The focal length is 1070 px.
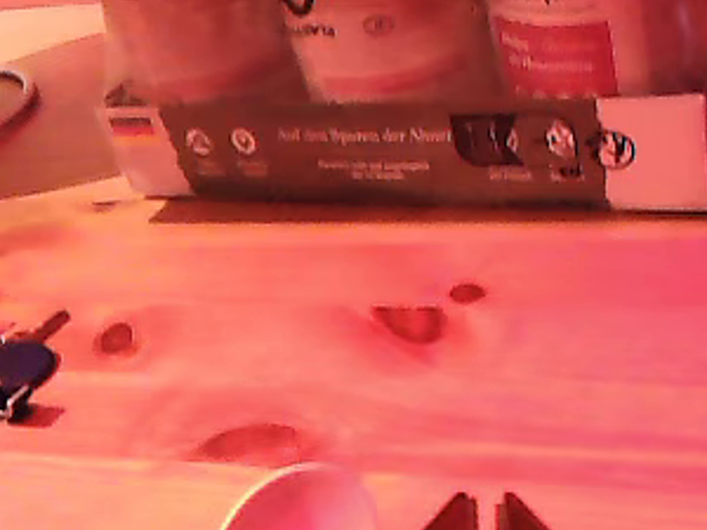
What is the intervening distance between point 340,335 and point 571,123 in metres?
0.133

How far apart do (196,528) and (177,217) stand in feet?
0.778

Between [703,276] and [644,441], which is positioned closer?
[644,441]

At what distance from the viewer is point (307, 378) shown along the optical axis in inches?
16.56

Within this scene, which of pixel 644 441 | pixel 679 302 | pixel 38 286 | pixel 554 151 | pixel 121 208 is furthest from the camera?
pixel 121 208

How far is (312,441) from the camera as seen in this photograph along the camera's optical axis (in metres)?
0.386

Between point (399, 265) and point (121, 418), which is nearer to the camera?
point (121, 418)

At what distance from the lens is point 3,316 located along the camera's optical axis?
0.523m

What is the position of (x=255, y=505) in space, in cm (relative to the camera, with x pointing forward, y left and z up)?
(30.5, 2.7, -6.8)

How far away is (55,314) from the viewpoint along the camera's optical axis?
1.676 feet

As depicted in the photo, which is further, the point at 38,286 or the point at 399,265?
the point at 38,286

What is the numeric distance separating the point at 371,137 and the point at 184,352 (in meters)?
0.132

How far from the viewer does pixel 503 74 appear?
470mm

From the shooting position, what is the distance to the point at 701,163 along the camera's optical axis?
1.420ft

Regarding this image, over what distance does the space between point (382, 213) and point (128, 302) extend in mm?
124

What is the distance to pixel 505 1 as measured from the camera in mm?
440

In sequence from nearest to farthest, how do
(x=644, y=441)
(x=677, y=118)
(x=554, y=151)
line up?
(x=644, y=441)
(x=677, y=118)
(x=554, y=151)

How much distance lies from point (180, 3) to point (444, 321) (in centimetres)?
20.0

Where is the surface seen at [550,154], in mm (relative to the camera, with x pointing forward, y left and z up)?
(463, -86, 49)

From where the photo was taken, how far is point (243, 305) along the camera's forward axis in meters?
0.477

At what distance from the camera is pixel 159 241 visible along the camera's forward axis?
0.551 meters

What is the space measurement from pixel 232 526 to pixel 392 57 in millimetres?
246

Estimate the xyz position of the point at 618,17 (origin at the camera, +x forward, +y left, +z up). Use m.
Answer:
(0.417, -0.104, 0.098)
